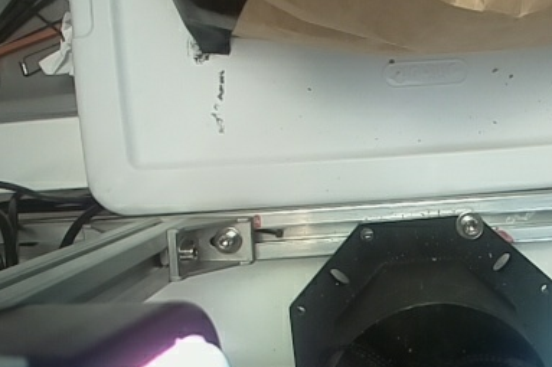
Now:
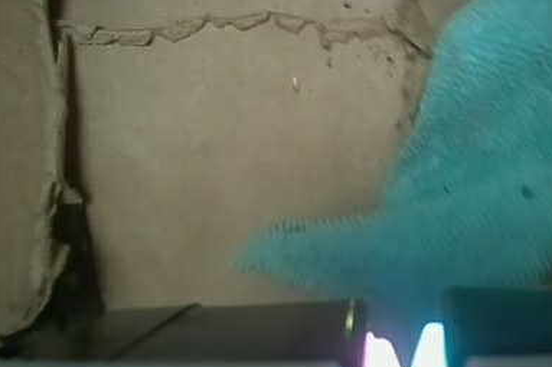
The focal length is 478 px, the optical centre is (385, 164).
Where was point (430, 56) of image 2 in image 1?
out of view
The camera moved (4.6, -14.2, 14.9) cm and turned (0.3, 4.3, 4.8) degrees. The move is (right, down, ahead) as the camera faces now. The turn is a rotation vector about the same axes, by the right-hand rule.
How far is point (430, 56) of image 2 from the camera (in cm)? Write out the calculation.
Same point in image 1: out of view, so can't triangulate
Estimated depth ≈ 14.1 cm
